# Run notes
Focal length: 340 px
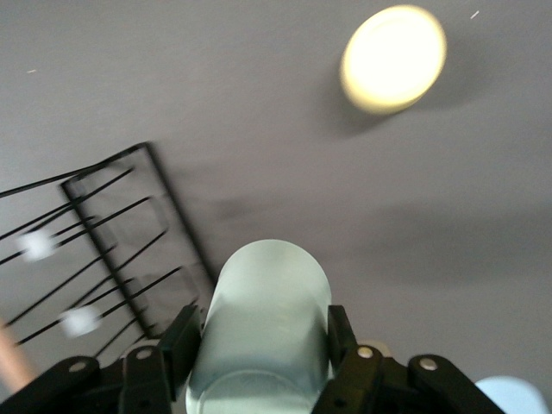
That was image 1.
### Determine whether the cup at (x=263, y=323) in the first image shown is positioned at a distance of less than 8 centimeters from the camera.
No.

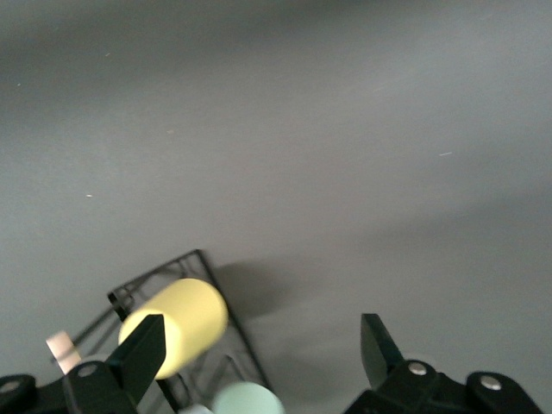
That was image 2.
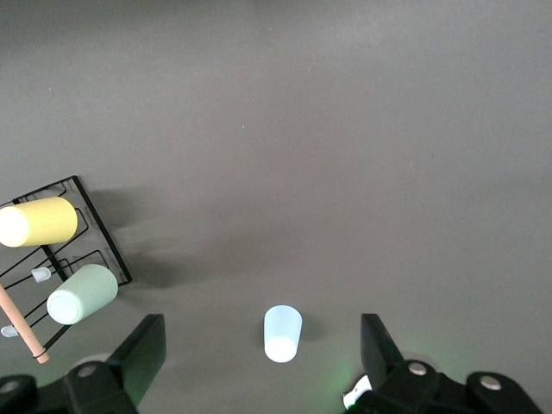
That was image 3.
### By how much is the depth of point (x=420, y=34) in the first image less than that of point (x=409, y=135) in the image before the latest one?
19.3 centimeters.

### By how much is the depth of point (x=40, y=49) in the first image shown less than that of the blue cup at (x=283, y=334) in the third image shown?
23.9 centimeters.

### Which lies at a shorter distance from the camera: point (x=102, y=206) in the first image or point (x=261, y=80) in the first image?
Point (x=261, y=80) in the first image.

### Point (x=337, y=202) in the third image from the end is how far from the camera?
About 32.9 centimeters.

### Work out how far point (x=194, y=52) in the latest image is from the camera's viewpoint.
About 51.6 centimeters.

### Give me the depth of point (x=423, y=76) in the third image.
About 51.0 centimeters.

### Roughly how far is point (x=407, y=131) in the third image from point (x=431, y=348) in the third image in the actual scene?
About 45.0 centimeters.

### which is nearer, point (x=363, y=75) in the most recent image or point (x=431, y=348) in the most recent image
Point (x=363, y=75) in the most recent image.

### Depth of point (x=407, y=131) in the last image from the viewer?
About 53.9 centimeters.

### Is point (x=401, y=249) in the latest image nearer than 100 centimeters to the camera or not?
Yes.

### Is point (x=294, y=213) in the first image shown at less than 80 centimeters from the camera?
Yes.

